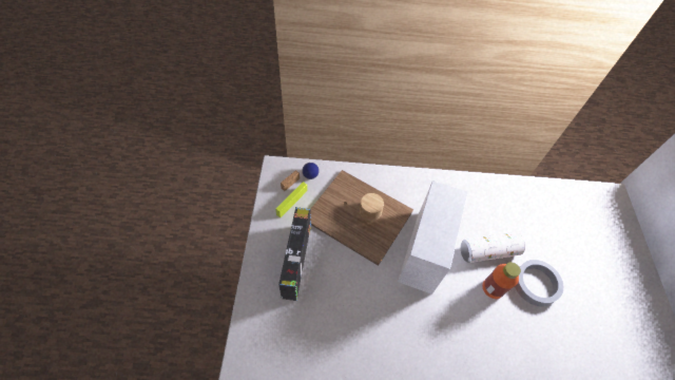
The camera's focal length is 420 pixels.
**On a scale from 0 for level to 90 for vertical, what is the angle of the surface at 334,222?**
~0°

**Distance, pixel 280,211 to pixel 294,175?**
~10.8 centimetres

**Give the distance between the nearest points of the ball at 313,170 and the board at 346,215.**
~3.8 centimetres

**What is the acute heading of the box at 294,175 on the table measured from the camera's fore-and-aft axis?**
~38°

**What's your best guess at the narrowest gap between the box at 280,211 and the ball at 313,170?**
~2.1 centimetres

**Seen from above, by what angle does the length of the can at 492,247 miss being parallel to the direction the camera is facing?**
~76°

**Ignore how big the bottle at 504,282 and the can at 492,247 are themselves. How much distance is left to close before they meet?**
~3.2 centimetres

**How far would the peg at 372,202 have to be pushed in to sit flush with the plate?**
~4.0 centimetres

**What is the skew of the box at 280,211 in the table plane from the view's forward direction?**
~33°

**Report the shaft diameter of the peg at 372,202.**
~5.3 centimetres

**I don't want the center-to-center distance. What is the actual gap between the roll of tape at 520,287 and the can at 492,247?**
~1.6 centimetres

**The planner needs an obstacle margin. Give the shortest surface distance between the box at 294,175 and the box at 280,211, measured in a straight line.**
~2.6 centimetres

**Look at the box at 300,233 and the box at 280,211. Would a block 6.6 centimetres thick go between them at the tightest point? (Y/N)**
N

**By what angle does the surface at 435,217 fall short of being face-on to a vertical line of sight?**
~0°

